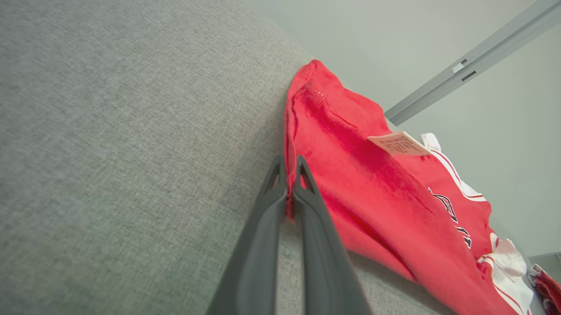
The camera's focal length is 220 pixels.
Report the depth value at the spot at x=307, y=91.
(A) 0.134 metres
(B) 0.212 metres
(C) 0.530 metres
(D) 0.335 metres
B
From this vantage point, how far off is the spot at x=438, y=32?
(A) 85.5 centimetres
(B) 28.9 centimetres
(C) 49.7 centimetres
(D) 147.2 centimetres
C
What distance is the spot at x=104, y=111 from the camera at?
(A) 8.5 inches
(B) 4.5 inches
B
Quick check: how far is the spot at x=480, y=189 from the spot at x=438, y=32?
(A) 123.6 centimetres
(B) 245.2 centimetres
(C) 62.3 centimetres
C
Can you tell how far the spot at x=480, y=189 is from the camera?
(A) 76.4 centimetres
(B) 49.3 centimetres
A
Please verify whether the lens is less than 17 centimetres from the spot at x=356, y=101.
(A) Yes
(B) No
B
